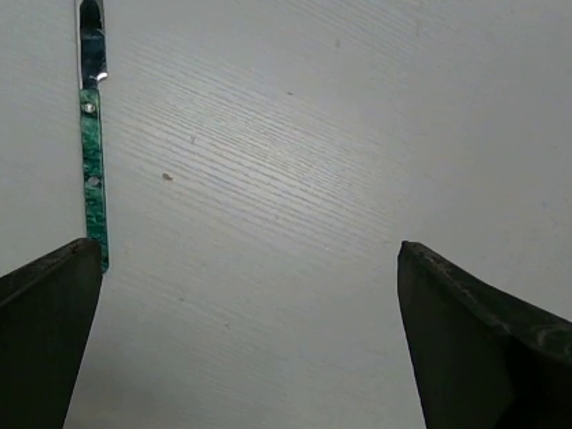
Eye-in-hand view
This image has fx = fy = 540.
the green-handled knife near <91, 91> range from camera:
335mm
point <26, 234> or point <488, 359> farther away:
Point <26, 234>
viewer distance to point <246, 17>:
363mm
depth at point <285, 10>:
370mm
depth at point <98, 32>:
337mm
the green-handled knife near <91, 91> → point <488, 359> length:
308mm
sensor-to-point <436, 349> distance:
116mm
